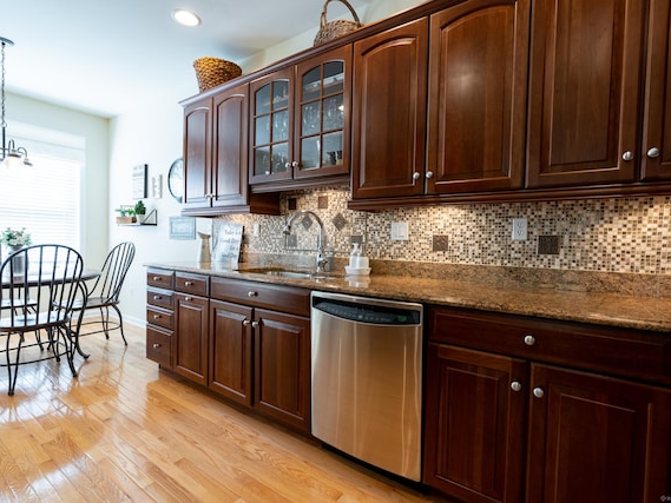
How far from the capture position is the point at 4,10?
8.29ft

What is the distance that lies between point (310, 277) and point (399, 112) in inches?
41.3

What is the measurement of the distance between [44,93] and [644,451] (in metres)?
5.54

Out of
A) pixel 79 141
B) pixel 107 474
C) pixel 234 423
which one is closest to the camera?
pixel 107 474

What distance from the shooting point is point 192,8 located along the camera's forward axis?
8.06 ft

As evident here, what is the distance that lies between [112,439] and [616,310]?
2404 millimetres

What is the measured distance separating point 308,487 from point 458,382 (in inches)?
32.9

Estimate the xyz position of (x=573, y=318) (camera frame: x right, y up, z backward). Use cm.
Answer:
(77, -22, -115)

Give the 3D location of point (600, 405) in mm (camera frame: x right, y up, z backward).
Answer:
(848, -493, -1130)

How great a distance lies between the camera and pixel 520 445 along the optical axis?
1280mm

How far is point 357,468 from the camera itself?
5.75ft

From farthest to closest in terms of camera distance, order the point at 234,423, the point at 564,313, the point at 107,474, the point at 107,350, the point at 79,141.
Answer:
1. the point at 79,141
2. the point at 107,350
3. the point at 234,423
4. the point at 107,474
5. the point at 564,313

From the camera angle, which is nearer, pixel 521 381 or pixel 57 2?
pixel 521 381

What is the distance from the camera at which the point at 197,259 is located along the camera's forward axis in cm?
360

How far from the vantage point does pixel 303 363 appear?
189 cm

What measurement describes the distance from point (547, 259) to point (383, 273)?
908 millimetres

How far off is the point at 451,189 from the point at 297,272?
1.36 m

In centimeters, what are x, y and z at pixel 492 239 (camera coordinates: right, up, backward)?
(83, 6, -188)

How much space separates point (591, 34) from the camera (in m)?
1.35

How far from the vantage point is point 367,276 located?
2.16m

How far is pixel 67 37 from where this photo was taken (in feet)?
9.38

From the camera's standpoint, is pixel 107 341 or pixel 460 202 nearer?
pixel 460 202
